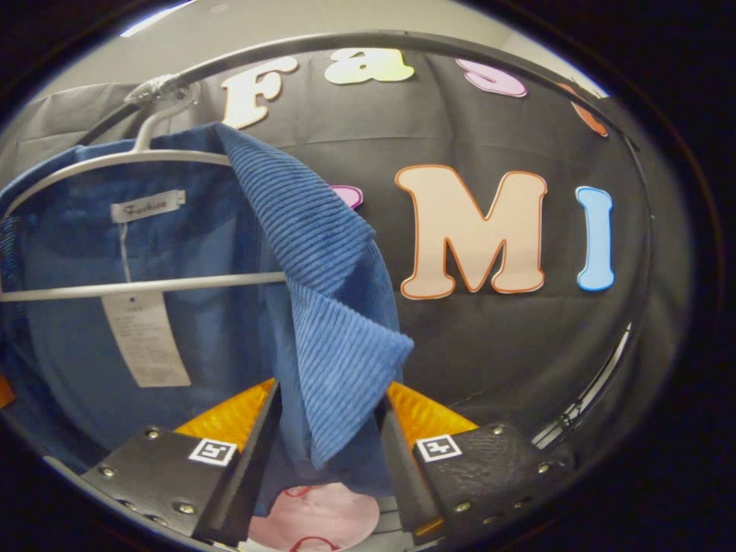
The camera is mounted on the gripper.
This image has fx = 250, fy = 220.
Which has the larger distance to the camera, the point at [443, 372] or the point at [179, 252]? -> The point at [443, 372]
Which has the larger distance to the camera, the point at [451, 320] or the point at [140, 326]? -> The point at [451, 320]
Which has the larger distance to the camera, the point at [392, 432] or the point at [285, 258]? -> The point at [285, 258]
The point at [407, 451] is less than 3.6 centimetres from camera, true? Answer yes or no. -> No
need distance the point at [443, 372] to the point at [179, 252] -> Around 60 centimetres
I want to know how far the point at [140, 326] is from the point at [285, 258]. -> Around 11 centimetres
